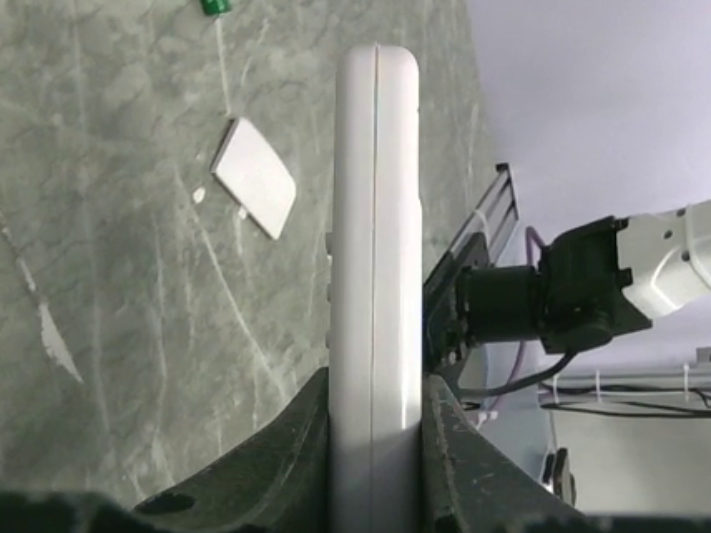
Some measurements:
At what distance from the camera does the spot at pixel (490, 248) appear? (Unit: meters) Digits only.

0.671

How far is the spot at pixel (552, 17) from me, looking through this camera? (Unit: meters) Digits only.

0.694

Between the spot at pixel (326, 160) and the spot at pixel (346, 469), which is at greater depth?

spot at pixel (326, 160)

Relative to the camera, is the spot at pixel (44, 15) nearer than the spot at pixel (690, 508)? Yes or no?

Yes.

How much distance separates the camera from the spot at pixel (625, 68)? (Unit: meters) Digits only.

0.687

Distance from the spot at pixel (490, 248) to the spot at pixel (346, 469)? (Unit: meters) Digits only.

0.601

